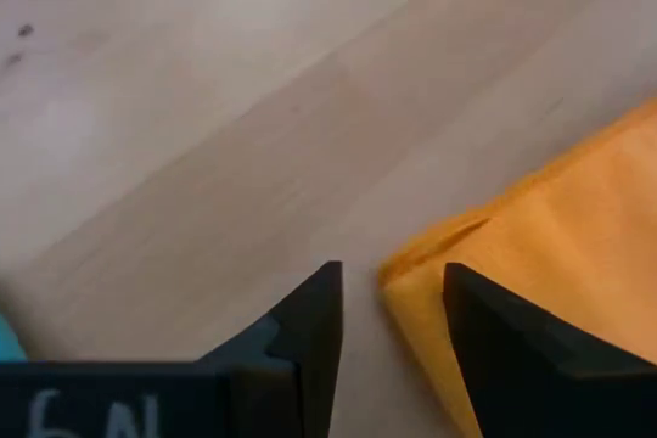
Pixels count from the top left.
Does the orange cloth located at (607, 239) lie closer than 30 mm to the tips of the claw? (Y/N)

N

